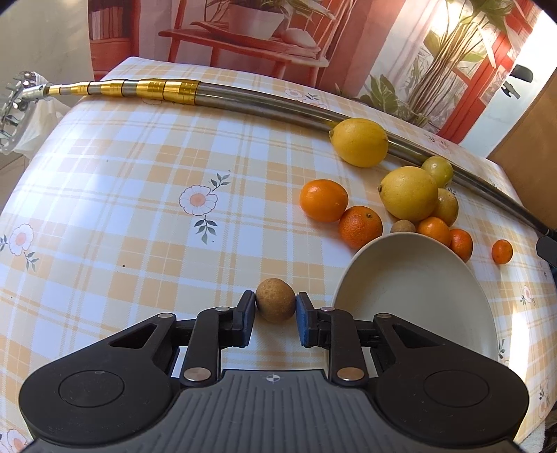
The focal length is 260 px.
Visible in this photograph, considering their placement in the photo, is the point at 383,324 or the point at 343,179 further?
the point at 343,179

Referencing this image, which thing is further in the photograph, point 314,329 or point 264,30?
point 264,30

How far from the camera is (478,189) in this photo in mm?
327

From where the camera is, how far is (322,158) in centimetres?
27.1

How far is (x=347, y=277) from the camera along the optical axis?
0.171 m

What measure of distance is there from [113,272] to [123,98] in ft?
0.774

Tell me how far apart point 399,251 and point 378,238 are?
3.2 cm

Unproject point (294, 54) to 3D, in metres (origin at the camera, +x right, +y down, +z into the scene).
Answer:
(0.054, -0.473, 0.558)

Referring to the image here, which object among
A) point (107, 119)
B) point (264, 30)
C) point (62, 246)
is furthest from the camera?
point (264, 30)

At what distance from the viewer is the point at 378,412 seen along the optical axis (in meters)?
0.045

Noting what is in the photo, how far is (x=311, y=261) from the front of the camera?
0.202 m

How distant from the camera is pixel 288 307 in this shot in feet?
0.472

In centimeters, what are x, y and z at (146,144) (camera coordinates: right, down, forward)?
(-12.6, -9.0, 22.5)

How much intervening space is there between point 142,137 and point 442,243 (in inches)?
12.57

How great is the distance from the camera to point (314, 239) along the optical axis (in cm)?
21.4

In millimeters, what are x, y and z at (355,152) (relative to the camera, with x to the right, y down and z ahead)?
(84, -86, 248)

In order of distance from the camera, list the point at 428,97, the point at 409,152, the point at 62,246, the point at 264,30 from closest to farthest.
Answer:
the point at 62,246
the point at 409,152
the point at 264,30
the point at 428,97

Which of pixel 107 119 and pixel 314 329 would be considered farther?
pixel 107 119

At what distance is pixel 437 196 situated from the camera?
8.61 inches

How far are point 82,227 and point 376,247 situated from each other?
234mm

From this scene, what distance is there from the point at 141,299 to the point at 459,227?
362mm

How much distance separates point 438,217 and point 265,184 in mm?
184

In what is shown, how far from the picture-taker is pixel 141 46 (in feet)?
1.716
